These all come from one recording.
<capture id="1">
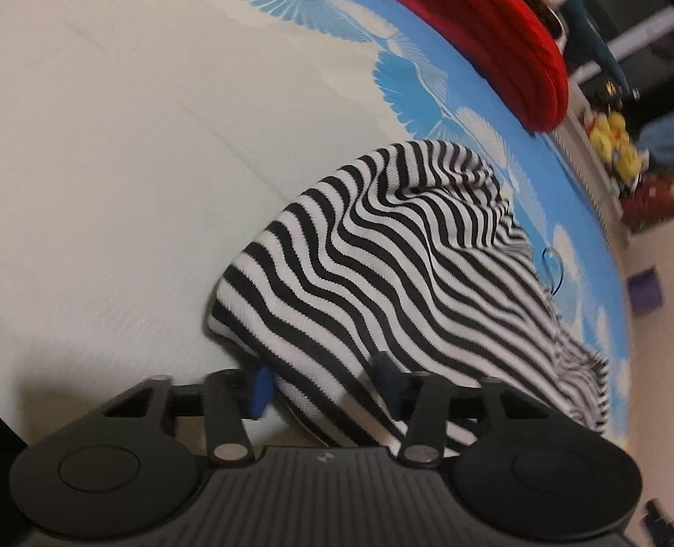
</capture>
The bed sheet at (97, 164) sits 0.124 meters from the camera.
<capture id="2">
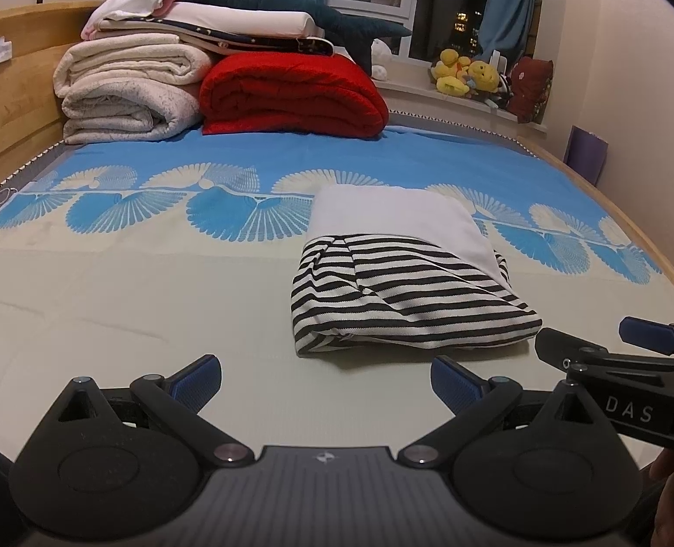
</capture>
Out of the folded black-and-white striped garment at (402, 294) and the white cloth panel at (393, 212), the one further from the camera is the white cloth panel.
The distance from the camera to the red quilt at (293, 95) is 0.790 meters.
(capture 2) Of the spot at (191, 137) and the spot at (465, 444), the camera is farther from the spot at (191, 137).
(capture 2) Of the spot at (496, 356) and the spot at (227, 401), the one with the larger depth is the spot at (496, 356).
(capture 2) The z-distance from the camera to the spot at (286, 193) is 0.571 meters.
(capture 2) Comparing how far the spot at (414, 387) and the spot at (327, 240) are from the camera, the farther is the spot at (327, 240).
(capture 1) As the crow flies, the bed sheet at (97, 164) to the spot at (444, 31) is 0.781 meters.
